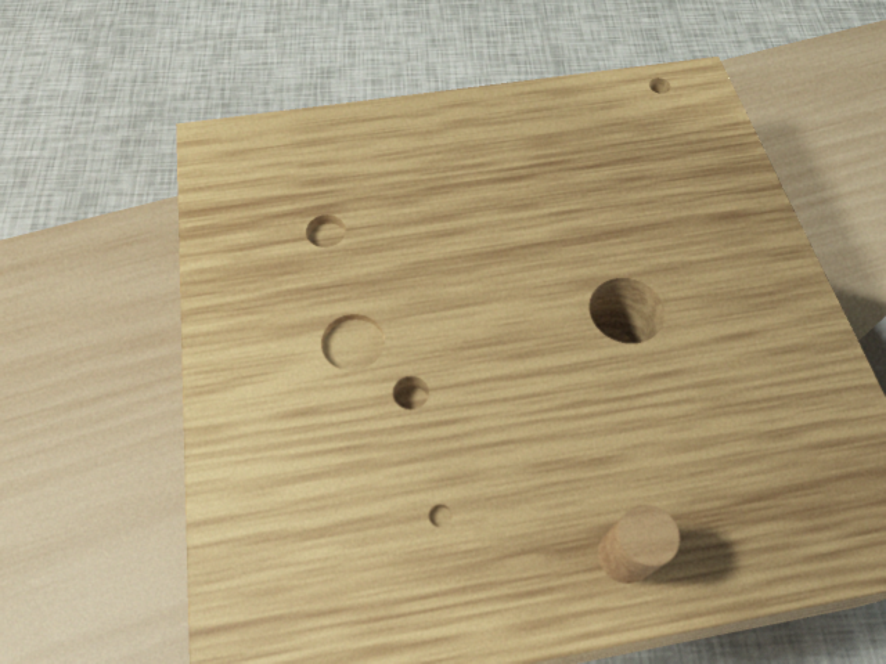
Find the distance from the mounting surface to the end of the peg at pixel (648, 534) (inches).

About 1.0 inches

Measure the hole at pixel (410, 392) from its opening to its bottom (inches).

About 0.4 inches

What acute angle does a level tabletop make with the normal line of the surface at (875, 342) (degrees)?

About 0°

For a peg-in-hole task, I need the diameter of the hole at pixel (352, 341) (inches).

About 0.8 inches

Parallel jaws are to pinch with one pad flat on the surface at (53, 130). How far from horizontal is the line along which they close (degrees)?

About 90°

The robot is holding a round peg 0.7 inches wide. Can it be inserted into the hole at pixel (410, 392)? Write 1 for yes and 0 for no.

0

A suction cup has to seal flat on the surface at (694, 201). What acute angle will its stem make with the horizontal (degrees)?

About 90°

